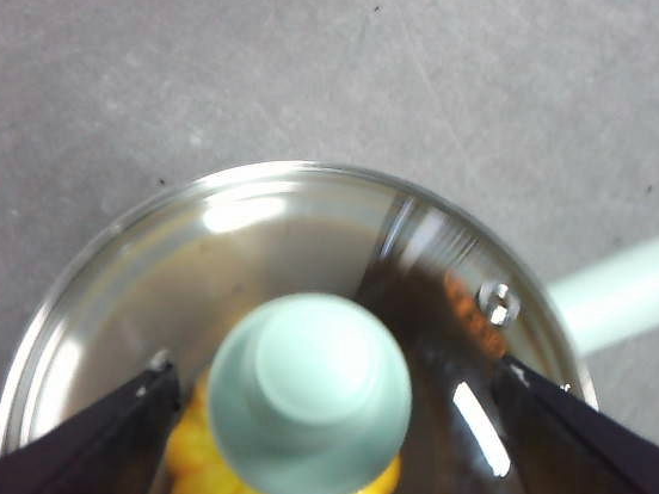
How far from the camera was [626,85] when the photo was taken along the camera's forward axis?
1.346 feet

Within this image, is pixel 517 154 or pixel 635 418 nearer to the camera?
pixel 635 418

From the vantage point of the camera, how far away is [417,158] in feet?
1.203

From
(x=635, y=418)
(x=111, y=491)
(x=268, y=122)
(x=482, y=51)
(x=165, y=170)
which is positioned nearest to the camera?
(x=111, y=491)

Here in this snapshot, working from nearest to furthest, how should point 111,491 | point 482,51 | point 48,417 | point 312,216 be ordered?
point 111,491 → point 48,417 → point 312,216 → point 482,51

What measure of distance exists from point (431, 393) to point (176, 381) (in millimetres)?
81

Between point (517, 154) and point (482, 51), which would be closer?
point (517, 154)

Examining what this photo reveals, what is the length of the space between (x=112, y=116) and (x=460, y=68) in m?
0.250

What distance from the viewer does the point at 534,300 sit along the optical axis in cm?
16.5

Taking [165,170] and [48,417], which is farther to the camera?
[165,170]

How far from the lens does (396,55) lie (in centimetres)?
40.9

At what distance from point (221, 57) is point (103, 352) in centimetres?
29.5

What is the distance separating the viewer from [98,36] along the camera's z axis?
395mm

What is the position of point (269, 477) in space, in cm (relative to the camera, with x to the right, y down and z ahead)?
(-1.3, 5.0, 11.9)

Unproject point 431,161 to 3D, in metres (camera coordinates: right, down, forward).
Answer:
(0.069, -0.058, 0.367)

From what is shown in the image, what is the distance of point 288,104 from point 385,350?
0.287 meters

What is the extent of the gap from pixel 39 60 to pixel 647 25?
469mm

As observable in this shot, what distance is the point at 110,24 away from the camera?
40.1 centimetres

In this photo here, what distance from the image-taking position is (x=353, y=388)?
11.0 cm

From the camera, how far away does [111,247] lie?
16.0cm

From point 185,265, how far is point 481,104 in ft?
0.971

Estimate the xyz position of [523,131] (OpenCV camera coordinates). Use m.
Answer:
(0.138, -0.082, 0.384)

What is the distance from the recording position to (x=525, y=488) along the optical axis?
10.6cm
